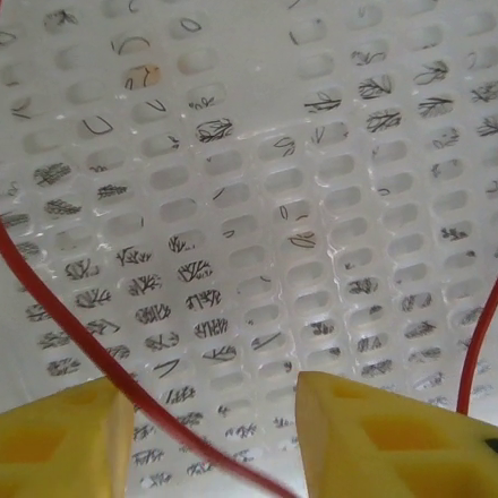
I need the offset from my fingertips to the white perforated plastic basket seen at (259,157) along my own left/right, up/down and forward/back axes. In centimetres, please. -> 1.4cm to the right, 3.6cm up, 5.4cm forward
